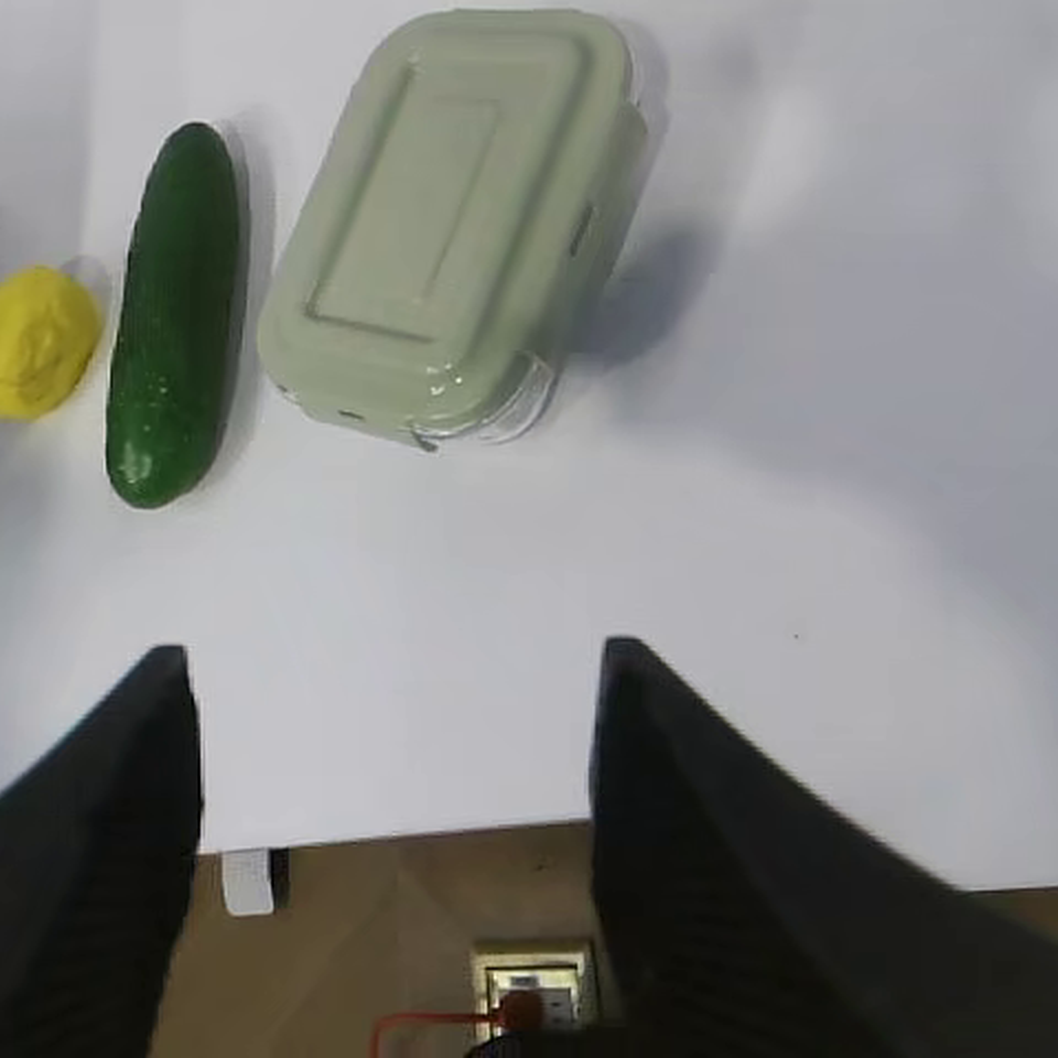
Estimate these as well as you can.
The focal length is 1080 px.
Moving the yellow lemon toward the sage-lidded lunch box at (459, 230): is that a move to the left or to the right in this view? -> right
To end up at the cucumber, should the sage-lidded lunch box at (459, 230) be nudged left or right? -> left
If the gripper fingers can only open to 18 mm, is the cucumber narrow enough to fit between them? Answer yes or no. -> no
